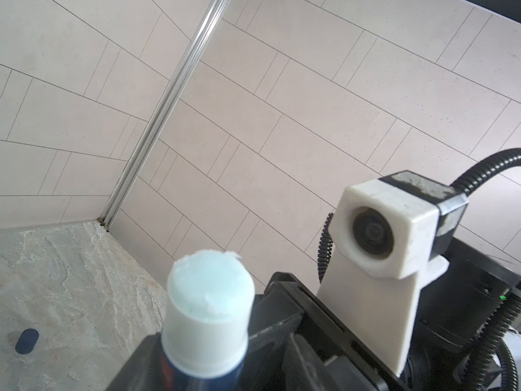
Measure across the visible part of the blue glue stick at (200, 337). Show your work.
True span ≈ 2.4 cm
Edges: (161, 333), (247, 343)
Span in the image = √((247 − 161)² + (343 − 333)²) = 87 px
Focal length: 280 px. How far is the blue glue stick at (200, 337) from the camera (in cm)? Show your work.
Depth = focal length × true span ÷ span in the image = 280 × 2.4 ÷ 87 = 7.7 cm
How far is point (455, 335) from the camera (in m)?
0.166
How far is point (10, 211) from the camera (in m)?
0.652
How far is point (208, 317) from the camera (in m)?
0.070
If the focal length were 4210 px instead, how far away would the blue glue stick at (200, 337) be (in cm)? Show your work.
Depth = focal length × true span ÷ span in the image = 4210 × 2.4 ÷ 87 = 116.1 cm
